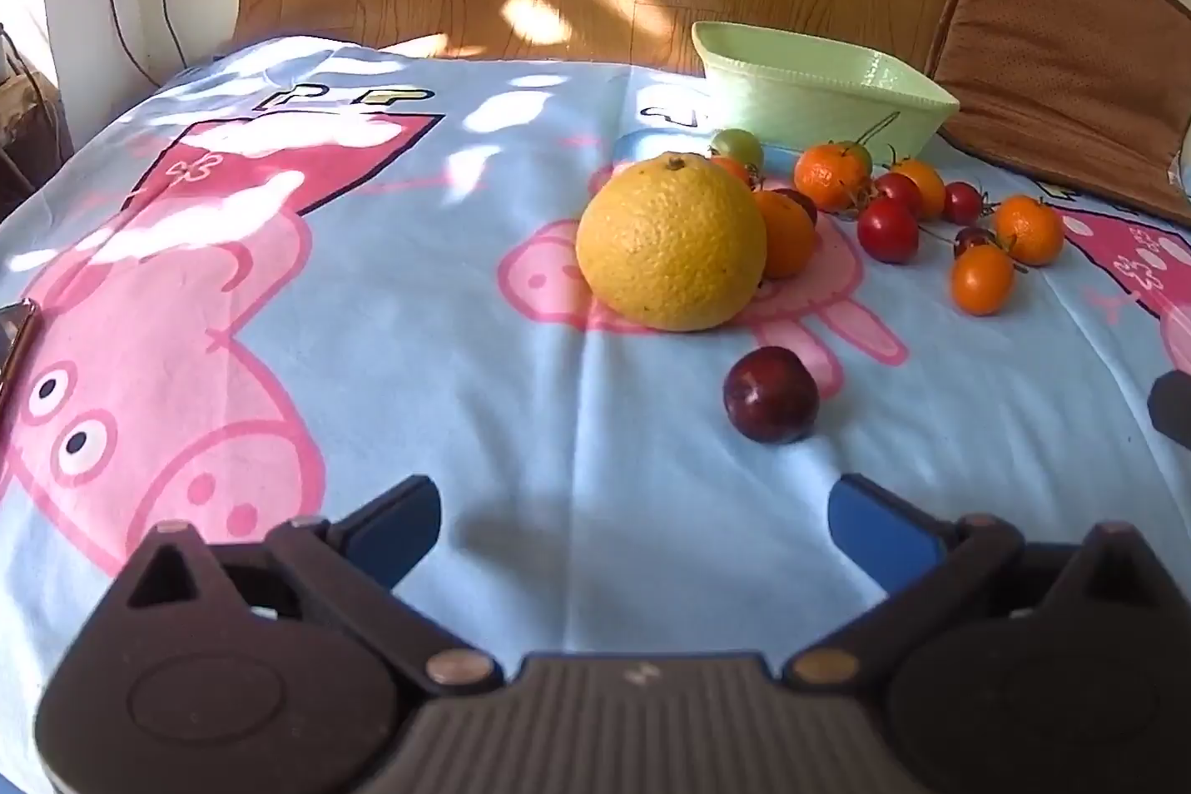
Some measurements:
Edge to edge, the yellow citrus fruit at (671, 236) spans 6.4 centimeters.
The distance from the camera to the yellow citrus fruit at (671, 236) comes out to 19.8 centimeters.
